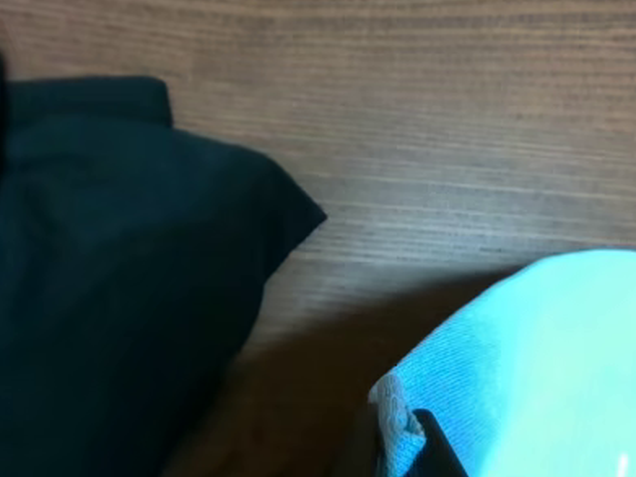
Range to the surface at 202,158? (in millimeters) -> Approximately 255 mm
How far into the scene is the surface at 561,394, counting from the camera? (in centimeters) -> Approximately 23.5 cm
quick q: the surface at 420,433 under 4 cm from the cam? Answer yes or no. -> No
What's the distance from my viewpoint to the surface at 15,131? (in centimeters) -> Approximately 26.2 cm
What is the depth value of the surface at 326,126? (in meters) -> Approximately 0.268 m
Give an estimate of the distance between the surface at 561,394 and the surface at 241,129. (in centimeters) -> Approximately 20.1 cm
